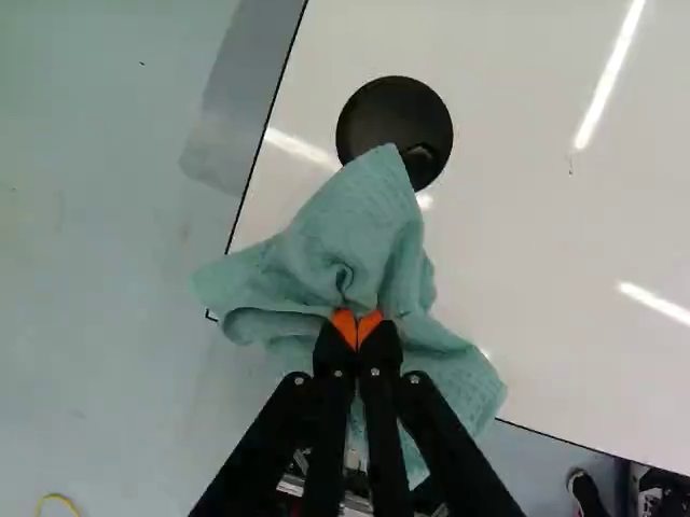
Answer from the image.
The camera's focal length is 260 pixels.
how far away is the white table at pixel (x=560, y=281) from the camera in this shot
21.2 cm
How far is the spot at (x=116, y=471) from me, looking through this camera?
107.7 cm
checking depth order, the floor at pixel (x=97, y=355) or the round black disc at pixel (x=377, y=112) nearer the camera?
The round black disc
